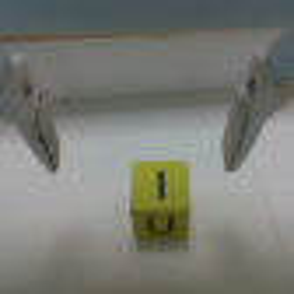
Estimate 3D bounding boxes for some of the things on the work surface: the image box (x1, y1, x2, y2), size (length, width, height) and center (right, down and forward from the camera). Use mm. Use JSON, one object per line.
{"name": "yellow letter cube", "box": [130, 161, 189, 238], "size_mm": [35, 33, 36], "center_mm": [8, 33, 223]}

